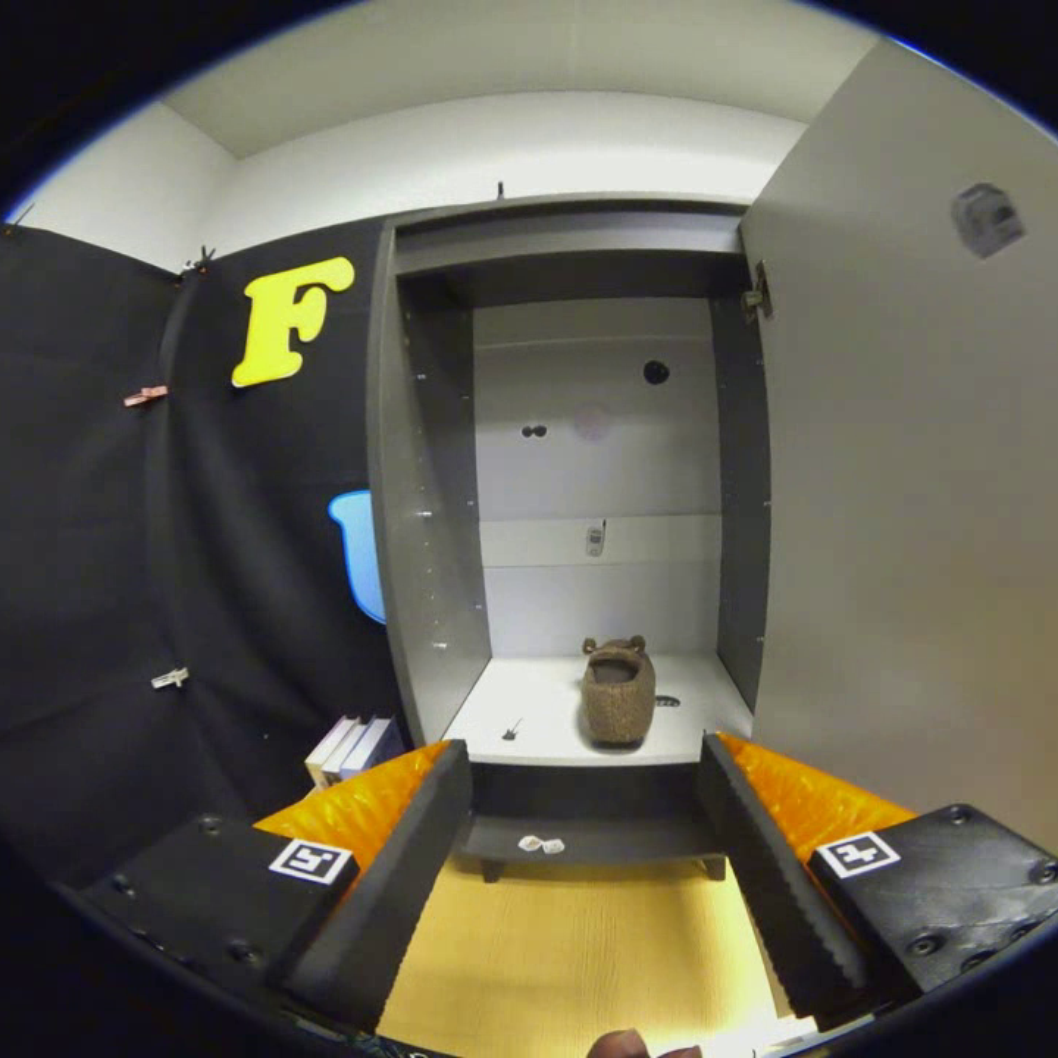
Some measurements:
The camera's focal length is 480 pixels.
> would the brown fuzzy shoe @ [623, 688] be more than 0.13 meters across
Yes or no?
no
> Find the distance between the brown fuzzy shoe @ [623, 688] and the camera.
0.457 meters
